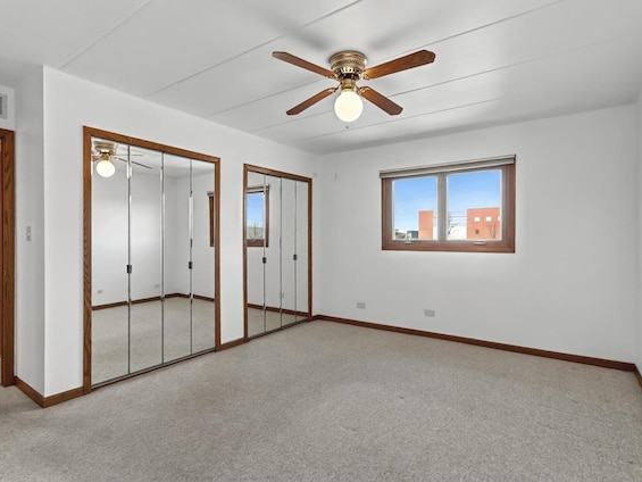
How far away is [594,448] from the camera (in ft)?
7.50

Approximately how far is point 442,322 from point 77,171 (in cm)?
422

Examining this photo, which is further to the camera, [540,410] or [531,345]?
[531,345]

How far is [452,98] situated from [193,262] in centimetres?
304

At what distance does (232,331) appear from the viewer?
437 centimetres

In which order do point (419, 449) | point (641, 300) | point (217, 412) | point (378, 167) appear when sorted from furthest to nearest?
1. point (378, 167)
2. point (641, 300)
3. point (217, 412)
4. point (419, 449)

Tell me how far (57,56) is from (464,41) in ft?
9.32

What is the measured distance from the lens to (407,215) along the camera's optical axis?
5.08 metres

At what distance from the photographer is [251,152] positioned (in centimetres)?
465

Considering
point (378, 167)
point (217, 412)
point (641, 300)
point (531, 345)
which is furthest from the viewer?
point (378, 167)

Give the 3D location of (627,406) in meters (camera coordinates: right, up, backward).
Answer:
(2.35, -1.27, -2.82)

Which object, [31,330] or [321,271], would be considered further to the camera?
[321,271]

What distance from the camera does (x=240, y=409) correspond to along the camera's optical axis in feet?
9.11

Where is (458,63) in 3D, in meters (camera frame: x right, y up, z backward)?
(1.01, 1.31, -2.72)

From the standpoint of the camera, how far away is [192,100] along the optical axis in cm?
350

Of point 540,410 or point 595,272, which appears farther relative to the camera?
point 595,272

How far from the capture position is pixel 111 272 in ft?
10.7

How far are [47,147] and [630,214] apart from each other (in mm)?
5166

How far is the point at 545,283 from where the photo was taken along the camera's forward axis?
4.00 metres

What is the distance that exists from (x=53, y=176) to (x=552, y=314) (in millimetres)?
4863

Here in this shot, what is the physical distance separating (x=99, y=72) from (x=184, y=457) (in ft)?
9.37

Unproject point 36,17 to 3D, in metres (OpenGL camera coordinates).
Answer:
(-1.68, 1.32, -2.20)

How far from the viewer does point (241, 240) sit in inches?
176
